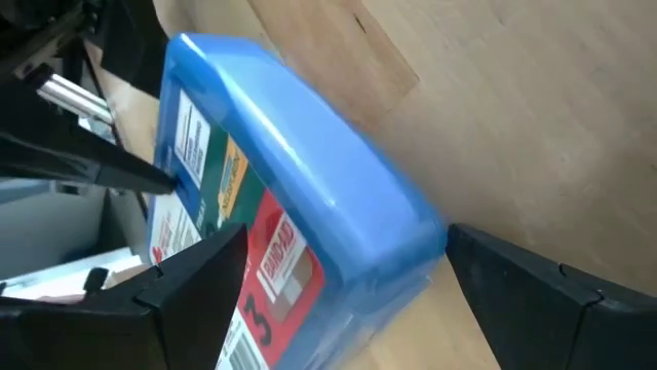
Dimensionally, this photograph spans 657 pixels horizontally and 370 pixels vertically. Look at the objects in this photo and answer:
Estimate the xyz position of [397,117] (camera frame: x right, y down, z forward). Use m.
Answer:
(0.022, -0.021, 0.104)

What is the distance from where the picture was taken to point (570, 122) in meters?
0.076

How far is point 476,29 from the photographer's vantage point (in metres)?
0.084

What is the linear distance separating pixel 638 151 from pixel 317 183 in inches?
2.90

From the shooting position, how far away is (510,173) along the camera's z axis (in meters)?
0.087

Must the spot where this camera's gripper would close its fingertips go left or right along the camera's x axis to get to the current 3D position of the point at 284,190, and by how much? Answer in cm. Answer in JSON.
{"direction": "left", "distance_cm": 2.3}

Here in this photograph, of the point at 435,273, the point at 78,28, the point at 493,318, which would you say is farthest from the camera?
the point at 78,28

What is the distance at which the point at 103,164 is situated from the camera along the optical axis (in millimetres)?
141

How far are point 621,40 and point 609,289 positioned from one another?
50 millimetres

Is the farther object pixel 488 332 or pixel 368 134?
pixel 368 134

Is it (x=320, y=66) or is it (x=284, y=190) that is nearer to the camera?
(x=284, y=190)

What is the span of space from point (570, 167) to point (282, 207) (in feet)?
0.246

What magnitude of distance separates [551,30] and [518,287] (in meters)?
0.058

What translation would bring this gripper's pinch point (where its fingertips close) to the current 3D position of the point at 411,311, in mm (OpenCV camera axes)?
(19, 26, 8)

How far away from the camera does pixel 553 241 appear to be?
84mm

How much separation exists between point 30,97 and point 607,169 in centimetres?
20.0

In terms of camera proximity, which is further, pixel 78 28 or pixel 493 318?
pixel 78 28

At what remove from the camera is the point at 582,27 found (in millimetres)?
71

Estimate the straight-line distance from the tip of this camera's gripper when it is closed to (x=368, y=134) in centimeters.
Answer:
3.6

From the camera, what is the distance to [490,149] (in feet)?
0.291

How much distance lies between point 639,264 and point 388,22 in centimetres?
8.7

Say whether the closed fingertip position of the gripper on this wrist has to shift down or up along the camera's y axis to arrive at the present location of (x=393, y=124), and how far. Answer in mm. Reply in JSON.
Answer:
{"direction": "up", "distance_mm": 37}

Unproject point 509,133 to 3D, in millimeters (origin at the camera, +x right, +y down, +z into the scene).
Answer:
(47, -13, 85)

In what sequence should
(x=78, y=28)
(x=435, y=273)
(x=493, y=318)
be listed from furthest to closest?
(x=78, y=28), (x=435, y=273), (x=493, y=318)

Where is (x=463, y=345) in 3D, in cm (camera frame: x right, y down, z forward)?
(4.4, 5.2, 10.7)

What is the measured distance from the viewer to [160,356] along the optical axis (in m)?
0.059

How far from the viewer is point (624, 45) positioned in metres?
0.068
